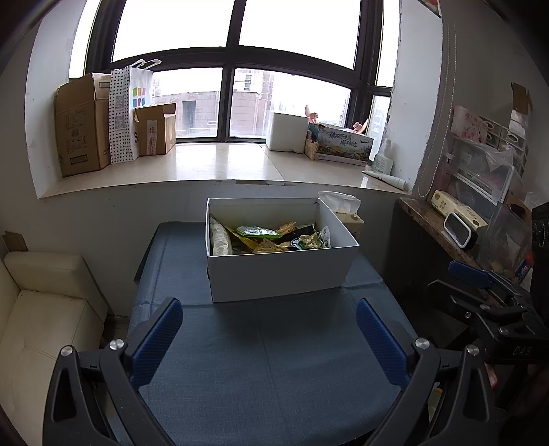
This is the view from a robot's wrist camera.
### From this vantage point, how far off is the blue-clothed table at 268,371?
11.5in

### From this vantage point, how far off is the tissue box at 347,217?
22.4in

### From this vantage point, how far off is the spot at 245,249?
18.1in

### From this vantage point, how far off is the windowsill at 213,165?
25.6in

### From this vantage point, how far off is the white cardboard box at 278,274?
14.9in

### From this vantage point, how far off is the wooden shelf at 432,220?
23.3in

